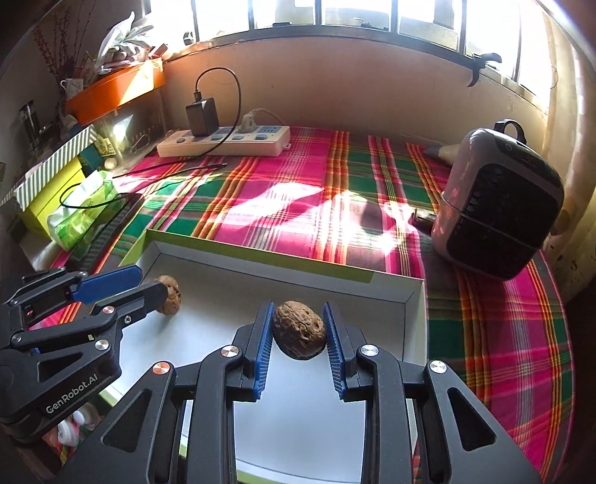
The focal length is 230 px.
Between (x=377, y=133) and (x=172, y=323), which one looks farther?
(x=377, y=133)

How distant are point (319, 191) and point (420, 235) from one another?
12.6 centimetres

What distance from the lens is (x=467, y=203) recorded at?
0.460ft

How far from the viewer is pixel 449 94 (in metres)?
0.283

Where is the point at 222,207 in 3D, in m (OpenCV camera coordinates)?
(-0.084, -0.049, 0.249)

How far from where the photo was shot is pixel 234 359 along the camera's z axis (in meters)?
0.074

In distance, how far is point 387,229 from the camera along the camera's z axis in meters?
0.222

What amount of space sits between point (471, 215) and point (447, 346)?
4.17 inches

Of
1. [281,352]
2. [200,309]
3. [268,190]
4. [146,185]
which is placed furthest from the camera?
[146,185]

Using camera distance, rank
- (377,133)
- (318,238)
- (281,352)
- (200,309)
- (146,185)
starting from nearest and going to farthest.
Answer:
(281,352) < (200,309) < (318,238) < (146,185) < (377,133)

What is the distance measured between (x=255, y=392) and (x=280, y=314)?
44mm

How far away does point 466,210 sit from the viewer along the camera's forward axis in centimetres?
14.4

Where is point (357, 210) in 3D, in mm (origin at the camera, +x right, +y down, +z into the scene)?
(66, -43, 240)

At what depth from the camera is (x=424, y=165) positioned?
1.041 ft

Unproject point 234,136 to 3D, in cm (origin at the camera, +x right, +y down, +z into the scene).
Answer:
(-10.0, -18.7, 33.5)

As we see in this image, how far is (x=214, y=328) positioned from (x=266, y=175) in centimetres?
20.8

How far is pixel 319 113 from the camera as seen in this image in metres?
0.401

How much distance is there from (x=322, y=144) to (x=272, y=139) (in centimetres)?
9.0

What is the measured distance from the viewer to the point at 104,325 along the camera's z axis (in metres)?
0.077

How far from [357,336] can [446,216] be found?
14.6cm

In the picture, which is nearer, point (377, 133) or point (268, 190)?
point (268, 190)

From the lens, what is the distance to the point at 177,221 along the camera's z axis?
240mm

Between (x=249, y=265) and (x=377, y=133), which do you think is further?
(x=377, y=133)
